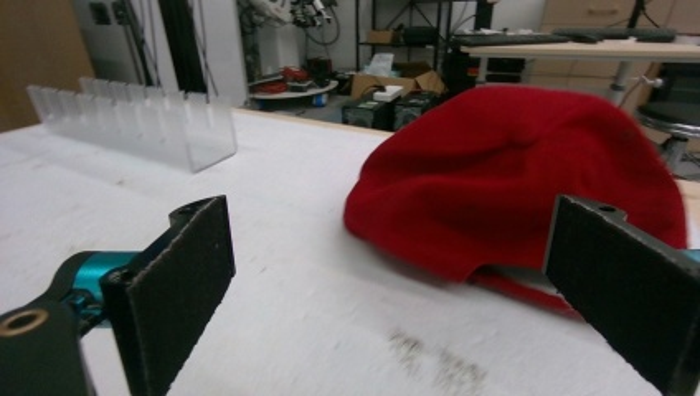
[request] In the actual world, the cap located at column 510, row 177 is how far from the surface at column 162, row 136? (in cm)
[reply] 34.3 centimeters.
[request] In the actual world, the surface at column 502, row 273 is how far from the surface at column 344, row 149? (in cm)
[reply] 25.2 centimeters.
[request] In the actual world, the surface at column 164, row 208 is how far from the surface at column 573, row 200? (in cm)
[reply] 31.8 centimeters.
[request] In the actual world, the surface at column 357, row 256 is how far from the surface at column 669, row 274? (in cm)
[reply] 20.1 centimeters.
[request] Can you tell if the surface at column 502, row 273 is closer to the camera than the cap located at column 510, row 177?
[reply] Nope.
